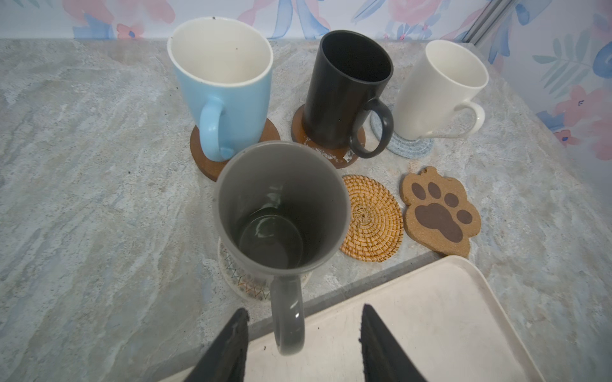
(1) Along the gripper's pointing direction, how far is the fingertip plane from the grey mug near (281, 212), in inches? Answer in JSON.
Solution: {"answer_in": 5.3}
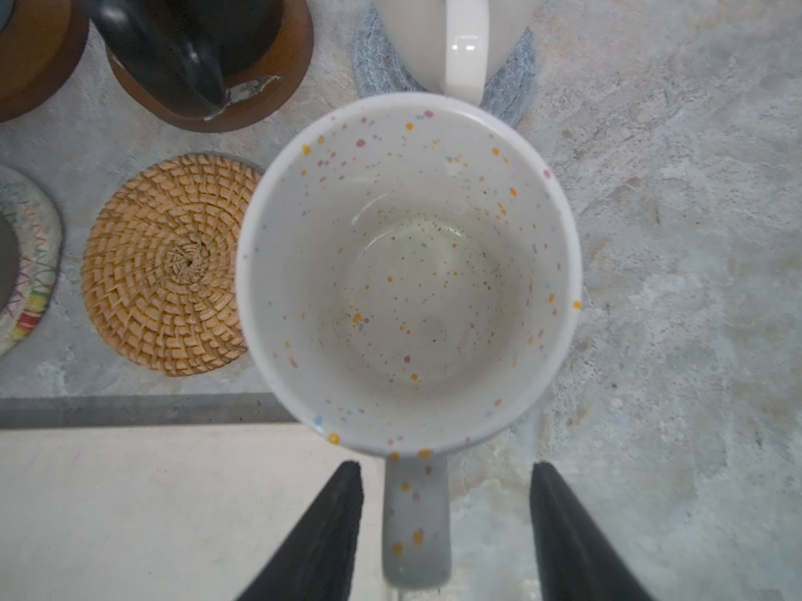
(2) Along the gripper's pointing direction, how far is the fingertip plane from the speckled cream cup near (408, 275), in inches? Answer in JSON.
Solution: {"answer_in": 4.1}
